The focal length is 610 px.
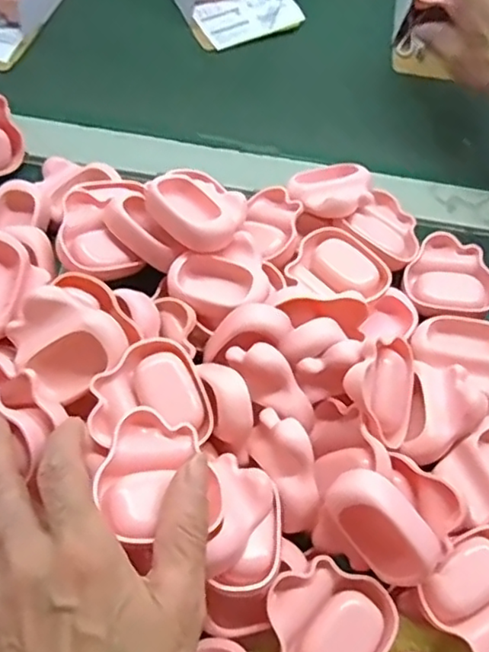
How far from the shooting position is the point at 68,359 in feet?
1.130

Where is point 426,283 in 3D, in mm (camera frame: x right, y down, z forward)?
(125, -29, 417)

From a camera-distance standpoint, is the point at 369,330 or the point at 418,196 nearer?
the point at 369,330

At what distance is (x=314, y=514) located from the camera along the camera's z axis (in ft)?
1.034

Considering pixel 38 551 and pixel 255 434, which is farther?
pixel 255 434

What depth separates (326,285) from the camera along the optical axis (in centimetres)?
39.8

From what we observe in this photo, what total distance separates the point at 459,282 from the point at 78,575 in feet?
1.009

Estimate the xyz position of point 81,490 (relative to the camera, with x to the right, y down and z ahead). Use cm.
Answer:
(-6.8, 6.9, 25.1)

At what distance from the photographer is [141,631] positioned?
22.3 cm

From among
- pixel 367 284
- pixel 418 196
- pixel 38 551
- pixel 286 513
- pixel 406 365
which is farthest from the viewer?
pixel 418 196

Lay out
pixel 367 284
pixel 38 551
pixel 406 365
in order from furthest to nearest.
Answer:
pixel 367 284 > pixel 406 365 > pixel 38 551

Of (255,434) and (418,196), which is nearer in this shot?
(255,434)

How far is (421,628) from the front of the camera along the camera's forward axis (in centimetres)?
30.7

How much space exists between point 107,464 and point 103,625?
7.1 cm

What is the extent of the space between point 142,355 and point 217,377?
0.043m

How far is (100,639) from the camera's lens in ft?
0.720

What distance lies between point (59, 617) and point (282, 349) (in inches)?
6.92

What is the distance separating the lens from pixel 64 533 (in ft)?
0.765

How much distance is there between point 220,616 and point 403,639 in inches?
3.72

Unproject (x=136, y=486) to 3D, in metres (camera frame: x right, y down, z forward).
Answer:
(-0.049, 0.073, 0.274)

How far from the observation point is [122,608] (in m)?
0.224

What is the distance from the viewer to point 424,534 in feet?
0.941

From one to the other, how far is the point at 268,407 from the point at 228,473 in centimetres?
4.3
